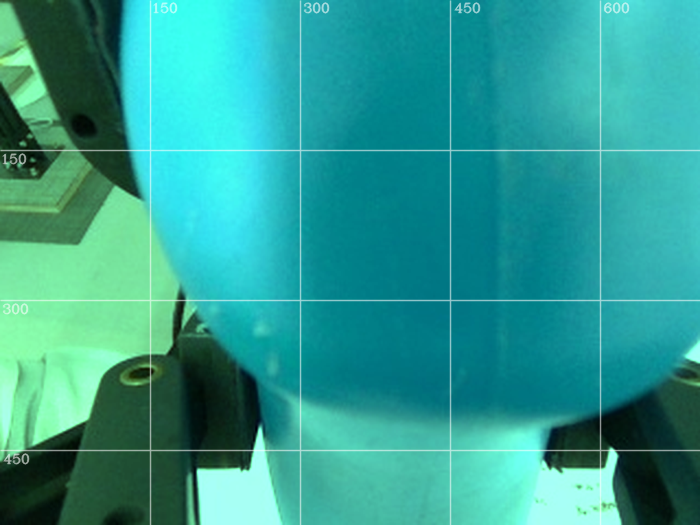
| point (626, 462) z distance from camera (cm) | 6.9 |
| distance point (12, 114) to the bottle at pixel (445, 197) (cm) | 163.8 |
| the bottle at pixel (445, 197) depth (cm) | 3.9 |
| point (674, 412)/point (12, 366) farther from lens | point (12, 366) |
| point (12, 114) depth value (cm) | 130.3 |
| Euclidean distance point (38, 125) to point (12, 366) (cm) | 151.8 |
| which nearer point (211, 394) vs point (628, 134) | point (628, 134) |
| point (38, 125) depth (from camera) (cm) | 158.1 |
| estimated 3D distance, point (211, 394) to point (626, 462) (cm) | 6.4 |
